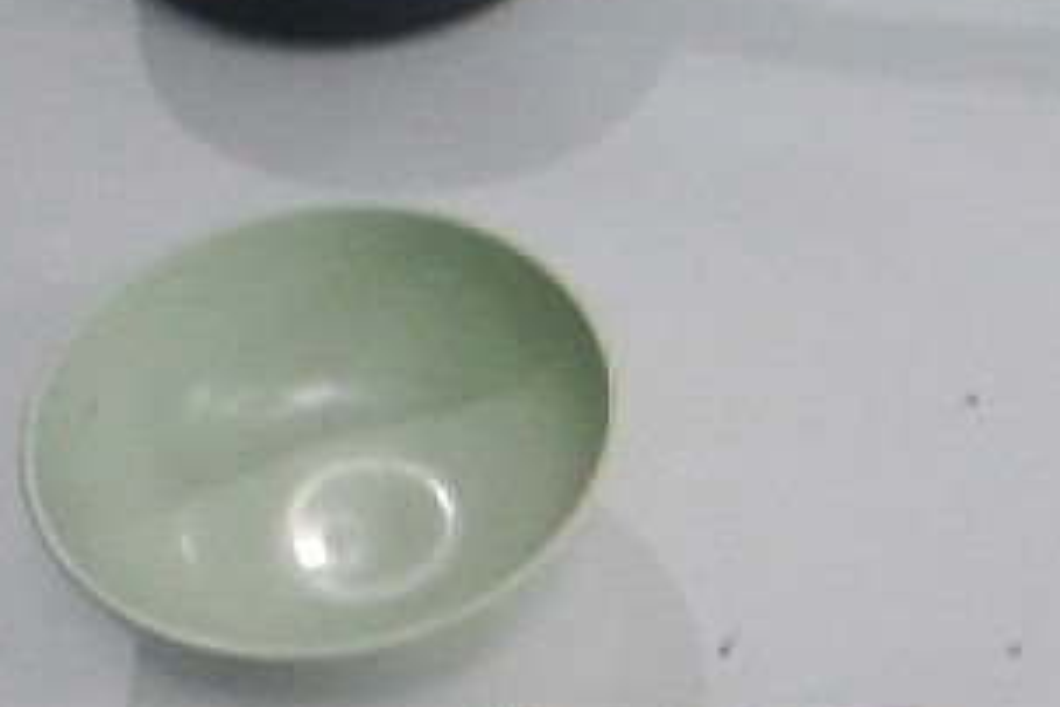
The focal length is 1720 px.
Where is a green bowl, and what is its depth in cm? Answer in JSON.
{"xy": [323, 432], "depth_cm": 46.7}
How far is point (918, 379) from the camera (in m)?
0.48
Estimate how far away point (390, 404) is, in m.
0.47
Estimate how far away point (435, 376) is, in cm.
46.6
